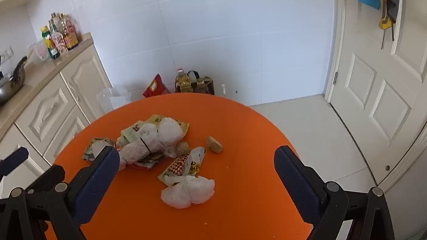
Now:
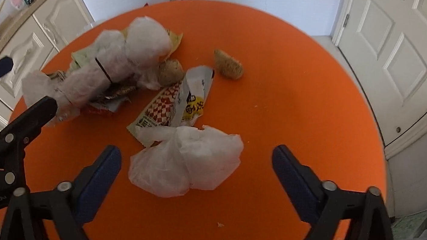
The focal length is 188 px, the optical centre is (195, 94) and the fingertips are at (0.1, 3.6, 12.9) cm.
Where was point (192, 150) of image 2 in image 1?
[192, 184]
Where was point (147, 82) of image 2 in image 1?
[169, 153]
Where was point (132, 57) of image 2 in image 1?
[162, 141]
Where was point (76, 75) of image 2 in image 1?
[129, 147]
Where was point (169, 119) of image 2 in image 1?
[181, 173]
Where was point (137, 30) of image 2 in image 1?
[165, 126]
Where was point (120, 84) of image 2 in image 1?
[154, 153]
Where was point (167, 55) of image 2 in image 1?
[180, 139]
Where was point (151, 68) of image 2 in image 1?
[172, 146]
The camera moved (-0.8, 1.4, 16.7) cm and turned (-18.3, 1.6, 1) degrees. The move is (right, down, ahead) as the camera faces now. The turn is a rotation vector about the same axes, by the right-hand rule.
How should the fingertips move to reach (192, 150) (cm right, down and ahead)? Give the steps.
In image 1: (192, 184)
Lens distortion: too large to triangulate
Depth ≈ 10.9 cm
Right of the camera ≈ -0.2 cm
Down from the camera ≈ 3.4 cm
Offset = (right, down, depth) - fingertips = (-0.2, 3.4, 10.9) - (0.1, 3.6, 12.9) = (-0.3, -0.2, -2.0) cm
Would closing now pinch that exact spot? yes
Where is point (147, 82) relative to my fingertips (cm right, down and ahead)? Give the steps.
In image 1: (169, 153)
Lens distortion: small
Without the rotation = (169, 153) rotated by (18.3, -1.6, -1) degrees = (165, 92)
Disparity in x = 165 - 147 = 18 px
Pixels from centre = 165 - 195 = -30 px
Depth = (focal length · move right - pixels from centre · move ahead) / disparity = (188 · (-0.8) - (-30) · 16.7) / 18 = (-150.4 - (-501)) / 18 = 350.6 / 18 = 19.5 cm
Right of the camera = (x - centre x) · depth / focal length = (147 - 195) · 19.5 / 188 = -5.0 cm
Down from the camera = (y - centre y) · depth / focal length = (82 - 94) · 19.5 / 188 = -1.2 cm
Offset = (right, down, depth) - fingertips = (-5.0, -1.2, 19.5) - (0.1, 3.6, 12.9) = (-5.1, -4.8, 6.6) cm
Would closing now pinch that exact spot? no
